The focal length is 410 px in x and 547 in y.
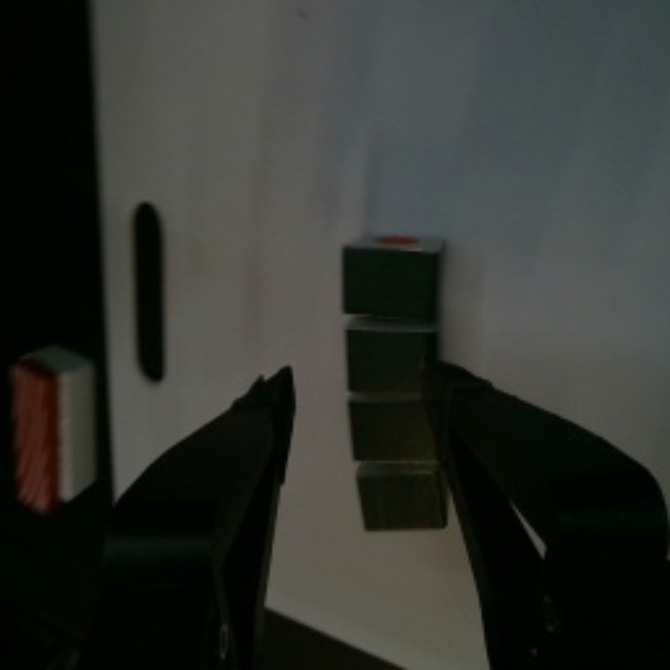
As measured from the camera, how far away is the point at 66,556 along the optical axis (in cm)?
29.1

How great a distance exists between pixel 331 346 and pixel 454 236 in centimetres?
6.9

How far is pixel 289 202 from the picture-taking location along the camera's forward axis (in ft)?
0.634

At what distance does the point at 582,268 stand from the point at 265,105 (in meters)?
0.146

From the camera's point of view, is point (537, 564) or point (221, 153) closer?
point (537, 564)

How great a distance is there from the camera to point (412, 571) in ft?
0.682

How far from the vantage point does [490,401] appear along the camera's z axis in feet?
0.345

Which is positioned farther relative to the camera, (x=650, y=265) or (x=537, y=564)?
(x=650, y=265)

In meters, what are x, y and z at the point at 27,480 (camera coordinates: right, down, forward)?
(-0.189, 0.066, 0.247)

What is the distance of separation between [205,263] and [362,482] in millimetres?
118

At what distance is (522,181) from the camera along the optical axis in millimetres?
162

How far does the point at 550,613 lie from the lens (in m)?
0.074

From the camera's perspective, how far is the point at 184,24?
19.4 cm

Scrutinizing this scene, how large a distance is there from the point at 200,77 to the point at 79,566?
26.3cm

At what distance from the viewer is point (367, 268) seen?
0.496 feet

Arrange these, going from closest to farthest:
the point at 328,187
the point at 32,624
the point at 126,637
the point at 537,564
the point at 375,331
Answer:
the point at 126,637 < the point at 537,564 < the point at 375,331 < the point at 328,187 < the point at 32,624

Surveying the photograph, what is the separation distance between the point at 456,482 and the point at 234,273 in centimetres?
13.8

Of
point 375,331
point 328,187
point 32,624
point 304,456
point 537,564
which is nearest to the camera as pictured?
point 537,564

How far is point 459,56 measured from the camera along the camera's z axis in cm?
16.1

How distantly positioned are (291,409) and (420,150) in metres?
0.097

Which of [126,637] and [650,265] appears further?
[650,265]

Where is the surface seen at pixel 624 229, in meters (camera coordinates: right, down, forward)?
(0.109, -0.031, 0.154)

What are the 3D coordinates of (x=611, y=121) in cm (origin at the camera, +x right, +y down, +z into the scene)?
(10.1, -5.9, 14.9)
